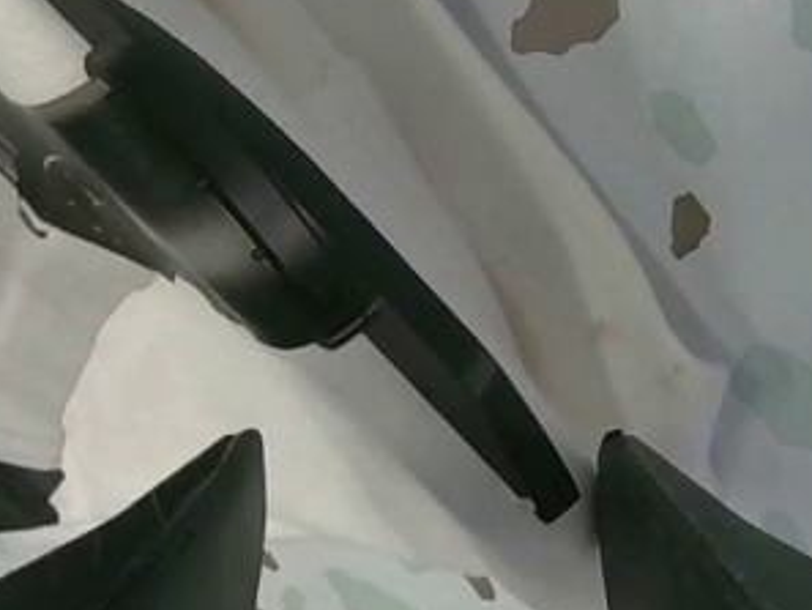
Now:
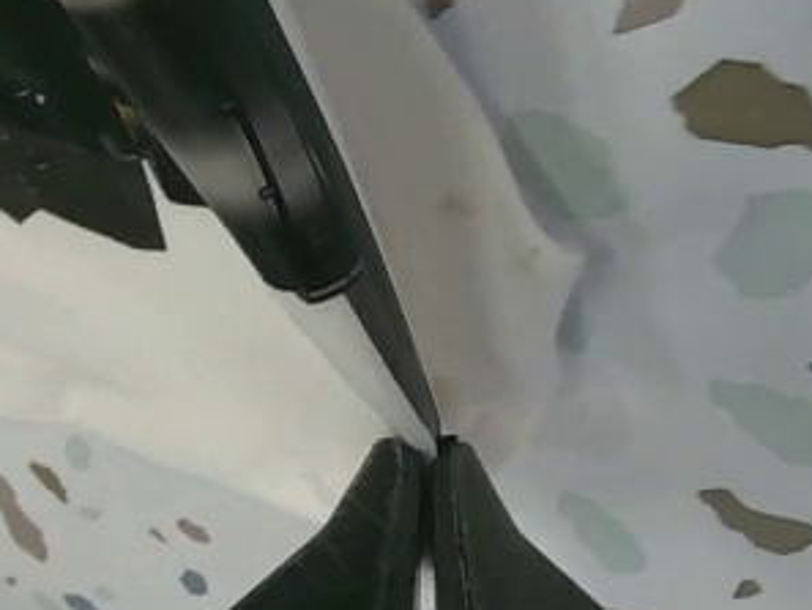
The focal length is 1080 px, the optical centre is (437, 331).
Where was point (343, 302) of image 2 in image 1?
moved
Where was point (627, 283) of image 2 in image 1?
out of view
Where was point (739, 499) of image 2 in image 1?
out of view
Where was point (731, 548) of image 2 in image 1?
out of view
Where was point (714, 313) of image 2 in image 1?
out of view
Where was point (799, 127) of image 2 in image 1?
out of view
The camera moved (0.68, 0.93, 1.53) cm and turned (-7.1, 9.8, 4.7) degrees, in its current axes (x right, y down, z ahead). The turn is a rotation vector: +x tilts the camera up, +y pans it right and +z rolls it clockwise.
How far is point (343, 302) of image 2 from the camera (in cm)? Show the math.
Match in image 1: it moved, so can't triangulate
Estimated depth ≈ 12.2 cm
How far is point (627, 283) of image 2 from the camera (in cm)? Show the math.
Match in image 1: out of view, so can't triangulate
Estimated depth ≈ 15.8 cm
